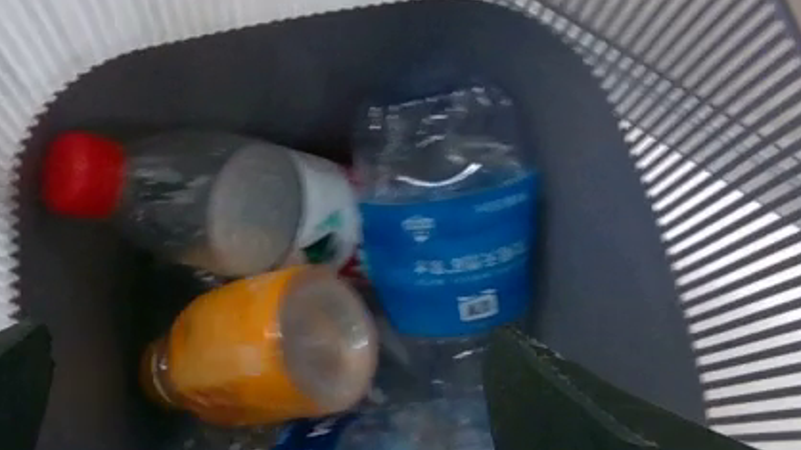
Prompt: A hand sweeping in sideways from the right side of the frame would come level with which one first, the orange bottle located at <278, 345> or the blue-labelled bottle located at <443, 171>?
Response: the blue-labelled bottle

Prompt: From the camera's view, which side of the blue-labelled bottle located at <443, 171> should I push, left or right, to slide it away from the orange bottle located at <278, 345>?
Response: left

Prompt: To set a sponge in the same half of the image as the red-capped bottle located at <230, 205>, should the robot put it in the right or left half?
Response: left

